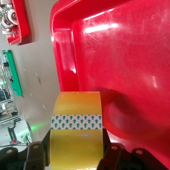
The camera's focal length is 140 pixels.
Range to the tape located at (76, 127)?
Approximately 13.1cm.
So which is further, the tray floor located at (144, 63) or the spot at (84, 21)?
The spot at (84, 21).
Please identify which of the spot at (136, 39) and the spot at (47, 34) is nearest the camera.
The spot at (136, 39).
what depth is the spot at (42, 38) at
Approximately 35.0cm.
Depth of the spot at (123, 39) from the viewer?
Approximately 14.7cm.
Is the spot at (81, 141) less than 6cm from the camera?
No.
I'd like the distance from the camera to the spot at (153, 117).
Approximately 14.2cm.
